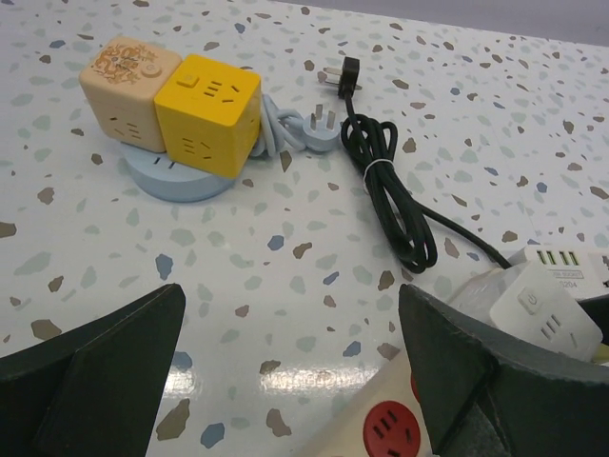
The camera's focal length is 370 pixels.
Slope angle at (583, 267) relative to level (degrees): 1
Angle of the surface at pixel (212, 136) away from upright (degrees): 1
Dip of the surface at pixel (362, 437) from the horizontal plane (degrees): 10
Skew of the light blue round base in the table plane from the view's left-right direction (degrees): 10
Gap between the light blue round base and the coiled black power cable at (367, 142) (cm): 10.7
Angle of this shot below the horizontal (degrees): 57
